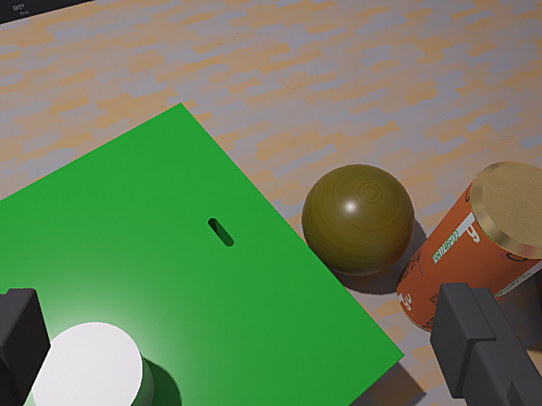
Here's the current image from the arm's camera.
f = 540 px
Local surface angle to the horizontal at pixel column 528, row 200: 0°
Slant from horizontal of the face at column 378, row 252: 62°
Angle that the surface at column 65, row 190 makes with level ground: 0°
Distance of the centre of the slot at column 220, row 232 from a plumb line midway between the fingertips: 91 mm
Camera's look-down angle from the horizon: 61°
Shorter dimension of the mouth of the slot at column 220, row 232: 6 mm
